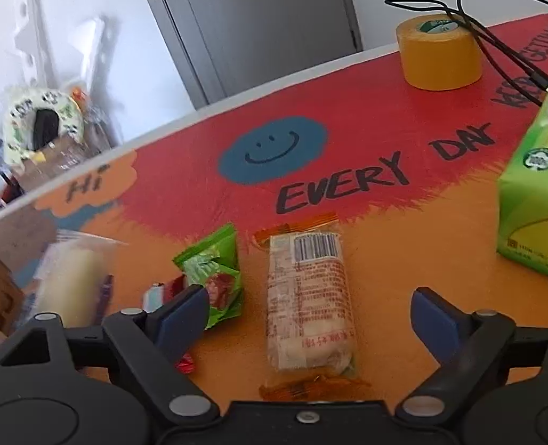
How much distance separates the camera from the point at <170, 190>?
approximately 0.34 meters
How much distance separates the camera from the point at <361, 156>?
approximately 0.29 meters
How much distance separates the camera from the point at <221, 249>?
approximately 0.23 meters
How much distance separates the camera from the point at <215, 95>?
approximately 1.86 meters
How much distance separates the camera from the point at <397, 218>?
approximately 0.23 meters
